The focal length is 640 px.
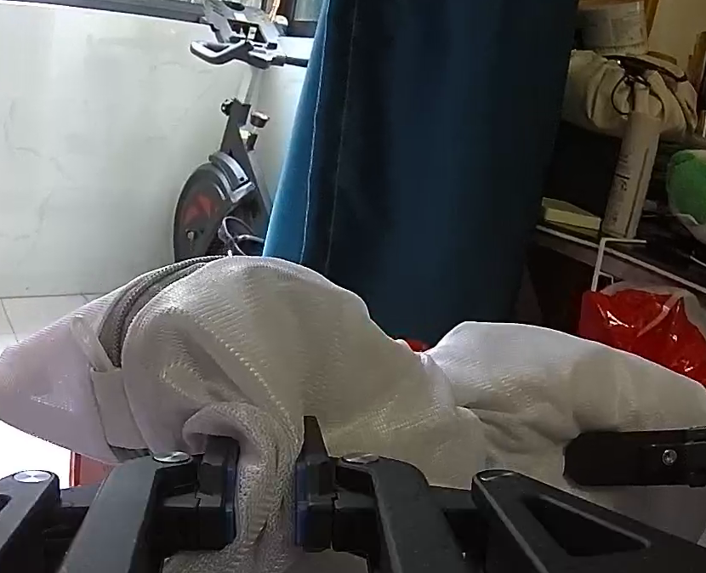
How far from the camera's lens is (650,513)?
0.197m

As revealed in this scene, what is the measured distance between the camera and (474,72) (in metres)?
0.615

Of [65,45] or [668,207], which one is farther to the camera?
[65,45]

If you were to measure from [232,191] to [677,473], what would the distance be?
1.719 m

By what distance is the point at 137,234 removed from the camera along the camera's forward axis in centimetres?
217.1

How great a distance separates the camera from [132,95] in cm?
199.4

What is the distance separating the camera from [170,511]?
0.085 m

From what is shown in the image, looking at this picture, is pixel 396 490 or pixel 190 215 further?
pixel 190 215

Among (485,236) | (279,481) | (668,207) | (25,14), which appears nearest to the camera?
(279,481)

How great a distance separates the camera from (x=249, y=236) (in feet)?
5.098

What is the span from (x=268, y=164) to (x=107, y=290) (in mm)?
779

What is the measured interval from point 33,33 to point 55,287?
2.894 feet

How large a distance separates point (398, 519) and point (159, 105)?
218.7cm

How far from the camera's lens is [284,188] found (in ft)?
2.272

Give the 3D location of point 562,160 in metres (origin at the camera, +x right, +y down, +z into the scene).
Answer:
(0.289, -0.169, 0.824)

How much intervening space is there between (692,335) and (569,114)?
1.161 feet

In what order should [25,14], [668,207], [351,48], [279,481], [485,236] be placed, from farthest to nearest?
1. [25,14]
2. [668,207]
3. [485,236]
4. [351,48]
5. [279,481]

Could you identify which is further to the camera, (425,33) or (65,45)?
(65,45)

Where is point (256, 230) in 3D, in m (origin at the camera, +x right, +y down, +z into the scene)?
(-0.272, -0.158, 1.784)

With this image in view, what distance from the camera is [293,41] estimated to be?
2.032 metres

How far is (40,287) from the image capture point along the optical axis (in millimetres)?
2016

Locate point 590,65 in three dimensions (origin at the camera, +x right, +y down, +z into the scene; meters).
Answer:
(0.330, -0.294, 0.786)

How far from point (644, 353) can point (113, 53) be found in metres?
1.901
